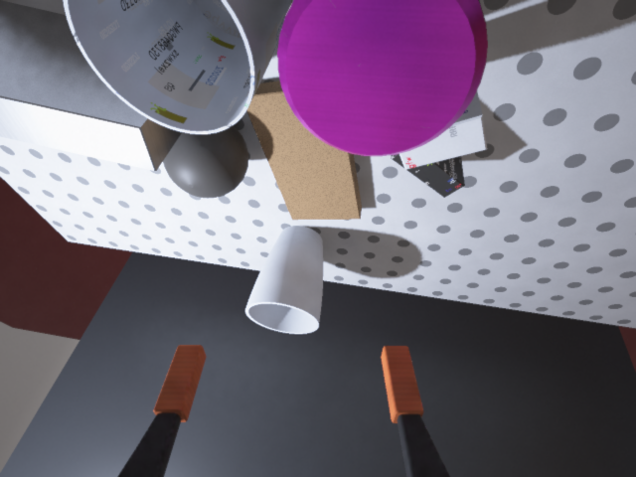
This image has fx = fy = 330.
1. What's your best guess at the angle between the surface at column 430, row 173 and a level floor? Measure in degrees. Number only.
0
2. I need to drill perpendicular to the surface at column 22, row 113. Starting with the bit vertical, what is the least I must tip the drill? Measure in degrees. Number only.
0
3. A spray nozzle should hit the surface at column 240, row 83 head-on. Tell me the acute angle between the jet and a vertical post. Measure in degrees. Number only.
89
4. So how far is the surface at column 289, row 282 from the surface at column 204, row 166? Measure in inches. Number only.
5.4
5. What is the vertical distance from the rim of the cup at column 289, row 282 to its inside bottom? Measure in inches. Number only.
3.8
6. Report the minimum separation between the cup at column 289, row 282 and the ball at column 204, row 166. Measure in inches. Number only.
3.6
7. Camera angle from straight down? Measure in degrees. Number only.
55
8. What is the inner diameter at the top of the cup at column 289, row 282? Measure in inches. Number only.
2.8
